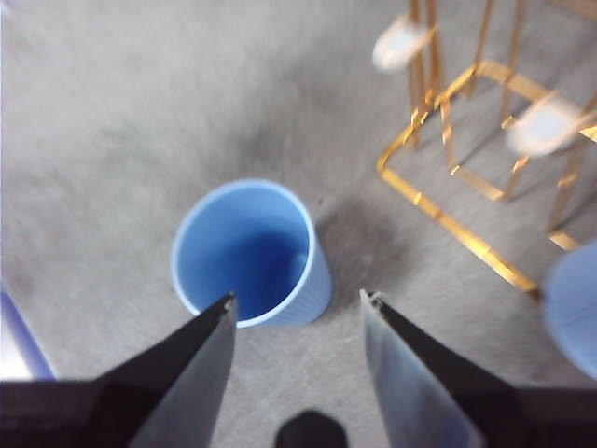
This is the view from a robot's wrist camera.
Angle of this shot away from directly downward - 26°
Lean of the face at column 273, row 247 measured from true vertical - 6°
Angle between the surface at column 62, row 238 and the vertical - 90°
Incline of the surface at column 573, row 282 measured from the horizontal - 42°
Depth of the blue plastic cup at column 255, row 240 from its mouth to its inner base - 10.3 centimeters
